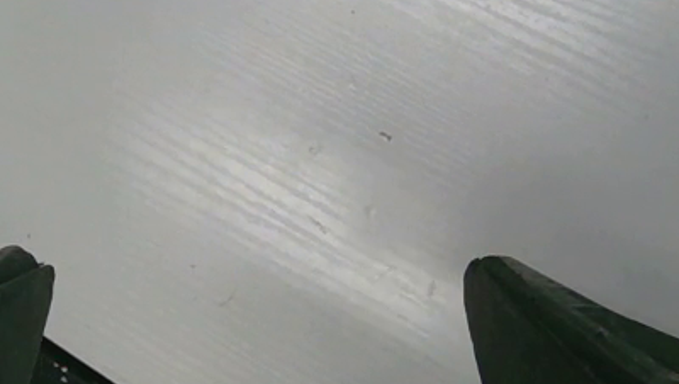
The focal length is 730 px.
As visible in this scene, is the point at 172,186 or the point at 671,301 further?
the point at 172,186

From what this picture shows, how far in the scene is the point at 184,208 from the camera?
28.6cm

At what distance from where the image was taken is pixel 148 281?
0.293 m

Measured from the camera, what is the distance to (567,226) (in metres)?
0.252

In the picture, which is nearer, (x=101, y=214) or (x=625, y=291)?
(x=625, y=291)

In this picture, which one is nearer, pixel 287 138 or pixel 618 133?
pixel 618 133

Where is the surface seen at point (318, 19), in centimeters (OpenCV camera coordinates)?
(-0.8, -6.3, 26.6)

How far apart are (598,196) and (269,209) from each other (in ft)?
0.377

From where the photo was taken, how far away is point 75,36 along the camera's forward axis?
0.290 metres

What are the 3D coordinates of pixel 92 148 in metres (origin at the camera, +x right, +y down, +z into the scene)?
(-0.102, -0.018, 0.293)

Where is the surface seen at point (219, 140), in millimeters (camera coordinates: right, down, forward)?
(-47, -20, 279)

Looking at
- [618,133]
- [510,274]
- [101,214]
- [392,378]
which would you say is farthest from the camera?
[101,214]

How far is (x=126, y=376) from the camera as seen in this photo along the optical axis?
30.0 cm

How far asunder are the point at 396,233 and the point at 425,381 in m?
0.054

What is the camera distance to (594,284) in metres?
0.252

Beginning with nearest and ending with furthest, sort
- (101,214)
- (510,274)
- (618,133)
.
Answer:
(510,274)
(618,133)
(101,214)

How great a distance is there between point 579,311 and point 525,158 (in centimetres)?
14.7

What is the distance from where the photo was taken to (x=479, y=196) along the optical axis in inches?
10.16

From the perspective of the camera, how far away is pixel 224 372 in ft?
0.947

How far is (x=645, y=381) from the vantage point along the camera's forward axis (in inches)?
3.38

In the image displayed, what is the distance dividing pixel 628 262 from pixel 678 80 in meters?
0.060

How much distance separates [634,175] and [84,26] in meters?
0.212

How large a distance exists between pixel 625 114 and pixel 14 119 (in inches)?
9.36
